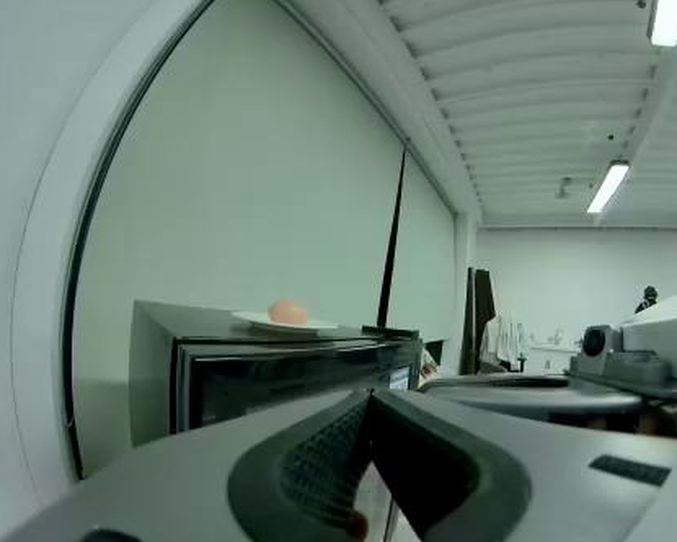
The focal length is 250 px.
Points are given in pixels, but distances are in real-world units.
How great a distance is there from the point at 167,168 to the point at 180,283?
1.216ft

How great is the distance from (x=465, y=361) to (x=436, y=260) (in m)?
1.620

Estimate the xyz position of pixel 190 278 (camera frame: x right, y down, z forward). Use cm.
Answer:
(-50.0, 2.4, 78.3)

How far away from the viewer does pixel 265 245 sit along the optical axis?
102.6 cm

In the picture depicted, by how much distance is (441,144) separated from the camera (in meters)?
2.125

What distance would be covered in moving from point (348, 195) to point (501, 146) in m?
1.995

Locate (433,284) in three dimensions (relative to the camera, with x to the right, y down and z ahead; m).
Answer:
(1.013, 0.151, 2.525)

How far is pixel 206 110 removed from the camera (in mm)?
774

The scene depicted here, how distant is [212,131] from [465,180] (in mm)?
2934

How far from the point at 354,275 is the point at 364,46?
1452mm

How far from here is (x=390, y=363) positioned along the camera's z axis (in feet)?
1.096

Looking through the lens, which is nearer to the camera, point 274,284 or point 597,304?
point 274,284

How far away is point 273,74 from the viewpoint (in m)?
0.975

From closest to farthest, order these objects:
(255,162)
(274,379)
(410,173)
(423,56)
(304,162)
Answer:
(274,379)
(255,162)
(304,162)
(423,56)
(410,173)

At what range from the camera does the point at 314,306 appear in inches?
50.23

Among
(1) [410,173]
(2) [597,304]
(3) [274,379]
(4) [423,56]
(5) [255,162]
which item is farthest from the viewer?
(2) [597,304]

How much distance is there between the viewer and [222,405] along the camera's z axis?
0.517ft

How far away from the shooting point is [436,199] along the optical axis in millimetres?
2617

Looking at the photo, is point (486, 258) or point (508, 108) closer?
point (508, 108)

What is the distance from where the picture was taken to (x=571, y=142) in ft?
5.528

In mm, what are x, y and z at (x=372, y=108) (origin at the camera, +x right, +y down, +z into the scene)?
(229, -1208, 1629)

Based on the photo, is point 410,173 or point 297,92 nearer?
point 297,92

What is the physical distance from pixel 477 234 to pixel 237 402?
14.945 feet
